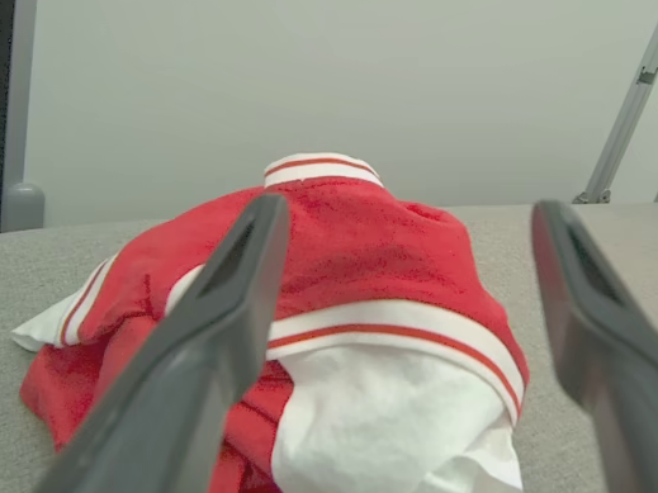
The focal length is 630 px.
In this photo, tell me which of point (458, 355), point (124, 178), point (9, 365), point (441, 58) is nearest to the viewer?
point (458, 355)

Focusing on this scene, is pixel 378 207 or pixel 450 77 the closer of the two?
pixel 378 207

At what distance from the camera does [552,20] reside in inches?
37.39

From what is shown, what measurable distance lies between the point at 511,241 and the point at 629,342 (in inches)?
19.51

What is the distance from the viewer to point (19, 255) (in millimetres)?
446

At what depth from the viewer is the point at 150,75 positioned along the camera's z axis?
0.71 m

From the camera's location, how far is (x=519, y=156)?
109.1 cm

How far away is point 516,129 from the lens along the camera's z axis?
1.05 metres

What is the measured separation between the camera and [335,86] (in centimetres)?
83.0

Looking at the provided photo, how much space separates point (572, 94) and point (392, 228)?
0.97 meters

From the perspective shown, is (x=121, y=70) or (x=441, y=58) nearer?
(x=121, y=70)

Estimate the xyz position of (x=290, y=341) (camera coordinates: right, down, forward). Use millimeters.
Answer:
(-14, 35, 240)

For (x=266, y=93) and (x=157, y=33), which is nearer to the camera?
(x=157, y=33)

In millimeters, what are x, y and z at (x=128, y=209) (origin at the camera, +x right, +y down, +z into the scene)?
(-240, -46, 789)

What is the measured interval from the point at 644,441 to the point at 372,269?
0.17 m

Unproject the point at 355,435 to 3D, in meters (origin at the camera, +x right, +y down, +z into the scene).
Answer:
(0.010, 0.065, 0.222)

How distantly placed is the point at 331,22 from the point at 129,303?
58.8 cm

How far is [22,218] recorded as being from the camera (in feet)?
2.39

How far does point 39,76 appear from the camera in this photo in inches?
26.09

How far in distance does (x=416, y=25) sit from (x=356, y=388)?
0.71 metres

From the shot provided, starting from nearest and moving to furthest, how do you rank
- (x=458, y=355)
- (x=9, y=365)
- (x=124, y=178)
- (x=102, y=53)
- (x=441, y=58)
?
(x=458, y=355) → (x=9, y=365) → (x=102, y=53) → (x=124, y=178) → (x=441, y=58)

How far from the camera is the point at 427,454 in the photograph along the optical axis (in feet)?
0.70

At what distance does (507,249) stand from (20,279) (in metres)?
0.37
